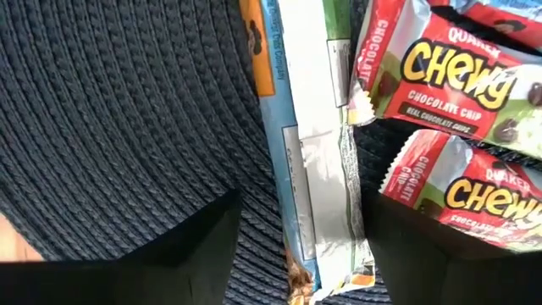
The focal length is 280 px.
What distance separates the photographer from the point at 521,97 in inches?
3.22

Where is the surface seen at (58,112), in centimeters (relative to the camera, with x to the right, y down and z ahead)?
(-7.5, -1.4, 9.3)

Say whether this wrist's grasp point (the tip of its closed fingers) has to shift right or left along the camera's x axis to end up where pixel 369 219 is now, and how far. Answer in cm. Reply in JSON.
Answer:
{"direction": "right", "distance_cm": 2.2}

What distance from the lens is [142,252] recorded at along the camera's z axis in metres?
0.060

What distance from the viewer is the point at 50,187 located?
9.9cm

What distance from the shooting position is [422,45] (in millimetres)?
79

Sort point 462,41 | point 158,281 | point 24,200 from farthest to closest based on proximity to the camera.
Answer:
point 24,200 → point 462,41 → point 158,281

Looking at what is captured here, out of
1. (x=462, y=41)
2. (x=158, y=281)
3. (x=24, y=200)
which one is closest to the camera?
(x=158, y=281)

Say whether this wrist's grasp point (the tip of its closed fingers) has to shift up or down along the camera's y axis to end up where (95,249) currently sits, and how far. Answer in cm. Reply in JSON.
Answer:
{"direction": "down", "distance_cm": 1.8}

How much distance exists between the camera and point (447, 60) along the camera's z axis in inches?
3.13

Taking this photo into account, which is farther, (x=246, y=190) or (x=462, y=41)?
(x=246, y=190)

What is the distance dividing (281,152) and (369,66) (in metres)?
0.037

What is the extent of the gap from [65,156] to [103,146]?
0.014m

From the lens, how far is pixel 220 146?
0.098m

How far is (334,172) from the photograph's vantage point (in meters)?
0.086

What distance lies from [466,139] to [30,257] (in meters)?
0.164

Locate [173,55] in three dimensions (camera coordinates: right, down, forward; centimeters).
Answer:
(-3.4, -3.2, 9.0)

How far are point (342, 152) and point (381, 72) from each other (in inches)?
1.05

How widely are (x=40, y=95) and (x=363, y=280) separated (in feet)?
0.423

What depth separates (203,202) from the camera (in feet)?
0.337

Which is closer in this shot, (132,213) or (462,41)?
(462,41)

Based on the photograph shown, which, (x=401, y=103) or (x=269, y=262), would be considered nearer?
(x=401, y=103)

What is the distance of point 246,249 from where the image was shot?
108 millimetres

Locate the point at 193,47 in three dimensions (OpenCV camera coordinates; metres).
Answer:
(-0.027, -0.035, 0.091)

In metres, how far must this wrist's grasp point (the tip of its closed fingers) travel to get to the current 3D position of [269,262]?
0.028

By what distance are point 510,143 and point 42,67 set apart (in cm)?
15.3

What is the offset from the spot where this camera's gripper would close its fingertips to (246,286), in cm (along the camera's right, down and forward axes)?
(-2.2, 3.6, 0.2)
